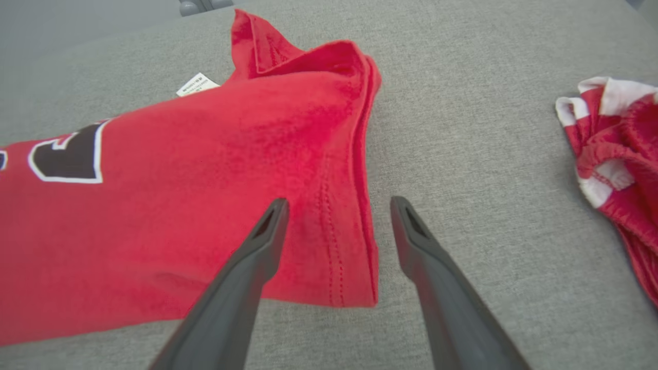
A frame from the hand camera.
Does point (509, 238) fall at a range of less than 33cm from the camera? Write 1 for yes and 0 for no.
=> 1
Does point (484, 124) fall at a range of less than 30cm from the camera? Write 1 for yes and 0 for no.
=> 1
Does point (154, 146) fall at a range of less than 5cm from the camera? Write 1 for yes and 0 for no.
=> 0
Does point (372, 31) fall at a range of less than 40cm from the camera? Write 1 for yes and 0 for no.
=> 1
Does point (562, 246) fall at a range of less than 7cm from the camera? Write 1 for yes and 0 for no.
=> 0
